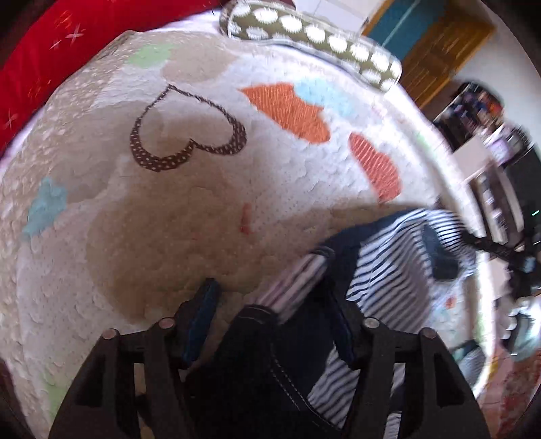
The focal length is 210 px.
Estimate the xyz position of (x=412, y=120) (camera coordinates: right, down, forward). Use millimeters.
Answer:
(346, -259, 367)

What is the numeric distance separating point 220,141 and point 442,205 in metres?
0.334

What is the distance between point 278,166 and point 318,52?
0.346 m

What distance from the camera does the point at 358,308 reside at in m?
0.086

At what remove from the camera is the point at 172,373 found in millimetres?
51

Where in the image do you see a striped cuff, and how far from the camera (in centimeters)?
[298, 280], 10.8 centimeters

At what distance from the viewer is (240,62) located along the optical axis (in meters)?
0.218

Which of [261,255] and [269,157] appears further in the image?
[269,157]

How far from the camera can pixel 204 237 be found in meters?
0.121

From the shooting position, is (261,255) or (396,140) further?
(396,140)

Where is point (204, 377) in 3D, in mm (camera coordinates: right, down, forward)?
(-34, 79, 83)

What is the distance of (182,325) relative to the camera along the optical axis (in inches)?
2.94

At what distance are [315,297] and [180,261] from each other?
8.0 centimetres

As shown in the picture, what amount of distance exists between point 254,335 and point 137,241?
84 millimetres

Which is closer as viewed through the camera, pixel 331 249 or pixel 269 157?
pixel 331 249

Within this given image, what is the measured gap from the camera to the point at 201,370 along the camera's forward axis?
3.49 inches

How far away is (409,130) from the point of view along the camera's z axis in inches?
12.53

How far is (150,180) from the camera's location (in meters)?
0.123
